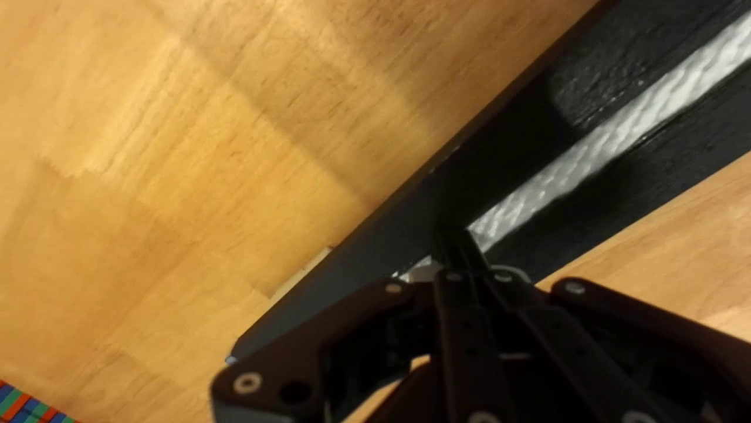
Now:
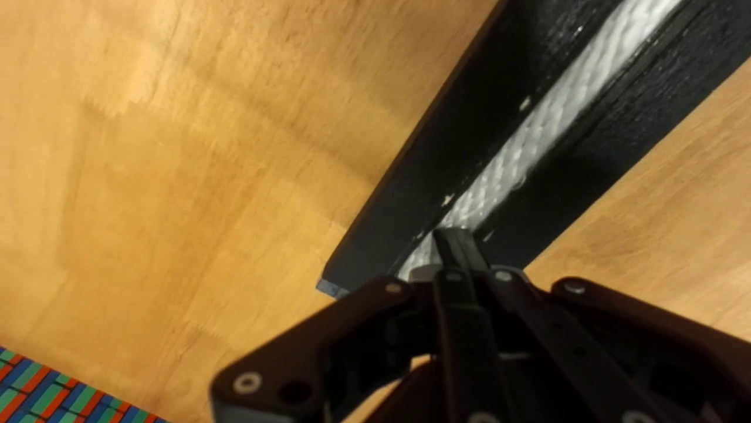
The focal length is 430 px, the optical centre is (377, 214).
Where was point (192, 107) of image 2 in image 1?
[141, 184]
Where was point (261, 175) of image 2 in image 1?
[196, 245]
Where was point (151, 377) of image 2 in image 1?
[66, 382]
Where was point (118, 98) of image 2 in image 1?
[74, 164]
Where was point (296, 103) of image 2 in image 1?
[233, 200]
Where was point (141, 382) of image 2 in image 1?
[56, 385]
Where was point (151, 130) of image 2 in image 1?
[101, 193]
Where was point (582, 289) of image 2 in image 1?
on the gripper
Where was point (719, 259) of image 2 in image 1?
hidden
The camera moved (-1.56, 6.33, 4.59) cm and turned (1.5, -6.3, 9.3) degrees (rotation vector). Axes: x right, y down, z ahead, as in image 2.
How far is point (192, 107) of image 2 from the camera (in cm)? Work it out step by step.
Same point in image 1: (141, 184)
Lens distortion: small
Corrected for the turn = (141, 184) rotated by (-1.5, 6.3, -9.3) degrees = (198, 229)
Parallax in y = 229 - 107 = 122 px
Pixels from centre = 229 - 214 = 15 px
Depth = (focal length * move down - pixels from centre * move ahead) / parallax = (430 * 6.33 - 15 * 4.59) / 122 = (2721.9 - 68.85) / 122 = 2653.05 / 122 = 21.7 cm
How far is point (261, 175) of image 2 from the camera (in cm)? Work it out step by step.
Same point in image 1: (196, 245)
Lens distortion: small
Corrected for the turn = (196, 245) rotated by (-1.5, 6.3, -9.3) degrees = (257, 279)
Parallax in y = 279 - 175 = 104 px
Pixels from centre = 279 - 214 = 65 px
Depth = (focal length * move down - pixels from centre * move ahead) / parallax = (430 * 6.33 - 65 * 4.59) / 104 = (2721.9 - 298.35) / 104 = 2423.55 / 104 = 23.3 cm
